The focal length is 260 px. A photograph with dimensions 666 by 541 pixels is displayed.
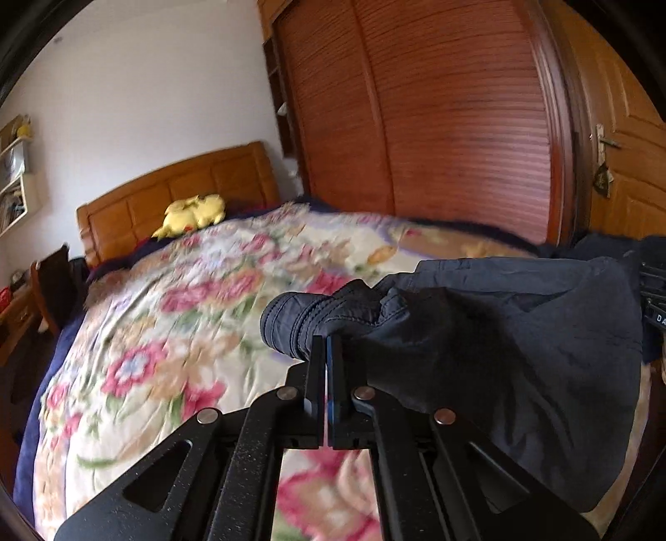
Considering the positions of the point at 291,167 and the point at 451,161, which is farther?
the point at 291,167

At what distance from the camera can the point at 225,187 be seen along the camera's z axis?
1506 millimetres

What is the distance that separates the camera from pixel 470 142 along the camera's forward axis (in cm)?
61.2

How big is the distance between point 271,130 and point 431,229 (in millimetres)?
1516

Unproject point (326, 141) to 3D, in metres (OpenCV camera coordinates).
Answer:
(-0.005, -0.721, 1.202)

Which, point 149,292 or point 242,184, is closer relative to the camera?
point 149,292

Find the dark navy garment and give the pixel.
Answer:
[500, 333]

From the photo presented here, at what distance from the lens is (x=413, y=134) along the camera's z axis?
771 mm

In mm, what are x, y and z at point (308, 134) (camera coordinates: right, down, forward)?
(-110, -829, 1301)

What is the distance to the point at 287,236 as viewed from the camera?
3.352ft

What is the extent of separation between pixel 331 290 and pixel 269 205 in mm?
1208

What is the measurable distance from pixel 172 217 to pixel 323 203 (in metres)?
0.852

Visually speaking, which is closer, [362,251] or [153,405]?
[153,405]

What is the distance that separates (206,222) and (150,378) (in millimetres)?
1081

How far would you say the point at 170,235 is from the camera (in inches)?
47.90

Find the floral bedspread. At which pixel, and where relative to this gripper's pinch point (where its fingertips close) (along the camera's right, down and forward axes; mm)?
(187,312), offset (-383, 54, 499)

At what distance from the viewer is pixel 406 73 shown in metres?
0.652

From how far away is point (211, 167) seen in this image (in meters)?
1.434

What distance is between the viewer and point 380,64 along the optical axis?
71.0cm
